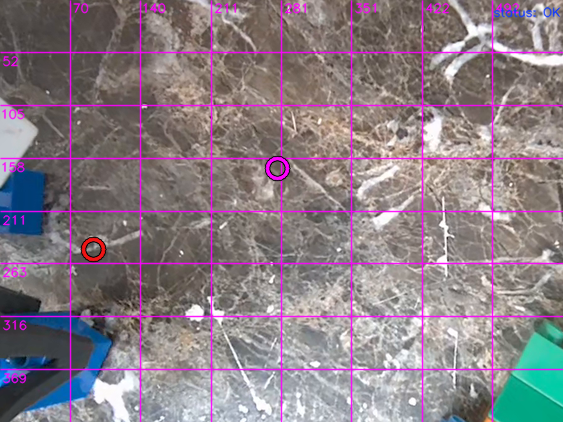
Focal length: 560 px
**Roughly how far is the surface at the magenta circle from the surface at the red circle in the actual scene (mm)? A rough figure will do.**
110 mm

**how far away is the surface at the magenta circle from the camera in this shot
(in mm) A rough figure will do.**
295 mm

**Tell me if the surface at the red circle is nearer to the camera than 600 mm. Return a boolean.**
true

